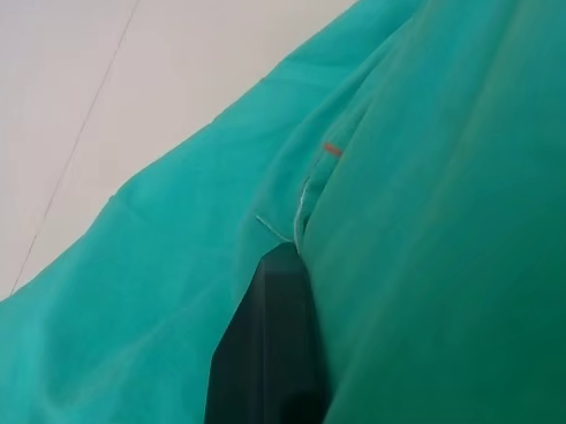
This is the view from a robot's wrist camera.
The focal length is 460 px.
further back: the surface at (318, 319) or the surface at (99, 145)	surface at (99, 145)
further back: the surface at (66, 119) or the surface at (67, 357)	surface at (66, 119)
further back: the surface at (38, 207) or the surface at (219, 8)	surface at (219, 8)
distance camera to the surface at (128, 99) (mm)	269
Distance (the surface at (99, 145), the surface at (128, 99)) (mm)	34
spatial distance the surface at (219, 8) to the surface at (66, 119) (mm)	119
